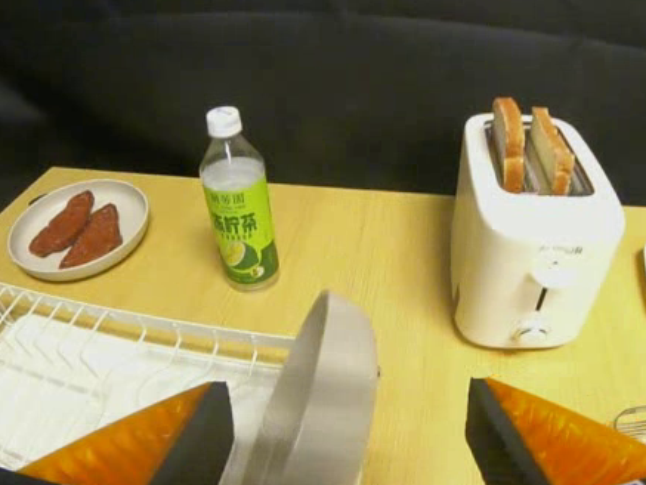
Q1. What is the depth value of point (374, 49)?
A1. Looks like 0.56 m.

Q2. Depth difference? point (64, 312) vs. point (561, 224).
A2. Roughly 0.15 m.

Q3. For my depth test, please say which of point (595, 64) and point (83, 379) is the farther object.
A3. I'd go with point (595, 64).

